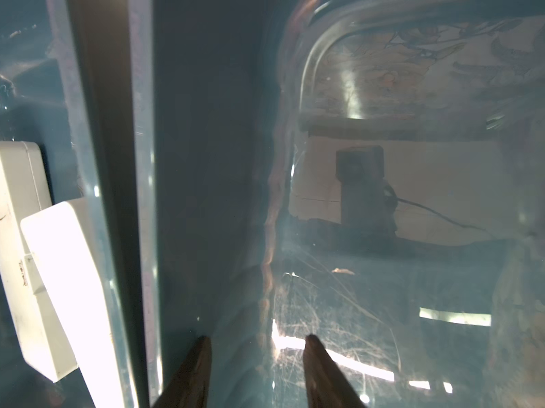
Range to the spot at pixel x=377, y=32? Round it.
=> Roughly 11cm from the viewpoint.
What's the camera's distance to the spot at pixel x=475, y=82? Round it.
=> Approximately 10cm.
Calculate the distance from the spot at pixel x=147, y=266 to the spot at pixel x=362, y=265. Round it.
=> About 10cm apart.
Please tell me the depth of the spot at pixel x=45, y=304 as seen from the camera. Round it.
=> Roughly 17cm.
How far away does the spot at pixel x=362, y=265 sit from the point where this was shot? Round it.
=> Close to 12cm.
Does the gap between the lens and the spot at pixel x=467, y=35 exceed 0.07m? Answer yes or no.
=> Yes.
